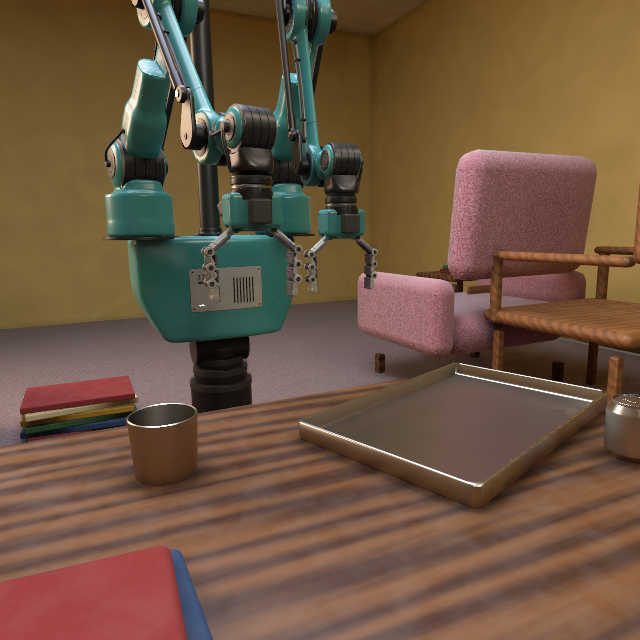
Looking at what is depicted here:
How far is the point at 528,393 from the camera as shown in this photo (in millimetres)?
1076

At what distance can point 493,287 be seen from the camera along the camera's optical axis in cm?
241.5

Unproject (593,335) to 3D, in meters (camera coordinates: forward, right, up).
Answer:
(1.976, 1.053, -0.060)

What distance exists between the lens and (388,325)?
275.3 centimetres

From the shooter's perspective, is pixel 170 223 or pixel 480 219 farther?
pixel 480 219

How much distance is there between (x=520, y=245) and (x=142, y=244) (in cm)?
187.8

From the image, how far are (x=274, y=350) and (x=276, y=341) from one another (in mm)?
310

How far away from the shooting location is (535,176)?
2.381 metres

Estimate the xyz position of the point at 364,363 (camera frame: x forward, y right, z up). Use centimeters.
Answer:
(337.8, 29.3, -28.6)

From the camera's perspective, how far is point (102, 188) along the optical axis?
5011 millimetres

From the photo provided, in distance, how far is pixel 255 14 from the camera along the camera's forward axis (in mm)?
5371

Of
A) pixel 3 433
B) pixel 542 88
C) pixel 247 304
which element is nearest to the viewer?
pixel 247 304

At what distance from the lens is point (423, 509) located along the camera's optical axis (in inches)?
25.78

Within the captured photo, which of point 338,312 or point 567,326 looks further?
point 338,312

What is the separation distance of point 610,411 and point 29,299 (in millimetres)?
5213

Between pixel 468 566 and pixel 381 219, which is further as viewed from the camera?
pixel 381 219

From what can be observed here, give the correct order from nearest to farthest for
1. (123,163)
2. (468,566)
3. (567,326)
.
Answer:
(468,566), (123,163), (567,326)

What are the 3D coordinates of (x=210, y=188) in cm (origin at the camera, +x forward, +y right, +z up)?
(129.2, -27.6, 33.1)

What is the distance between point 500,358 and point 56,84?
4.622 meters

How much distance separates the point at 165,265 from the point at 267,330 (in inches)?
11.71

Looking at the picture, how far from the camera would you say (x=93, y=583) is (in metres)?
0.438

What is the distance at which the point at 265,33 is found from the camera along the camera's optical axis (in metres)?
5.474

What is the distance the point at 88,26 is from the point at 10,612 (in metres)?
5.593
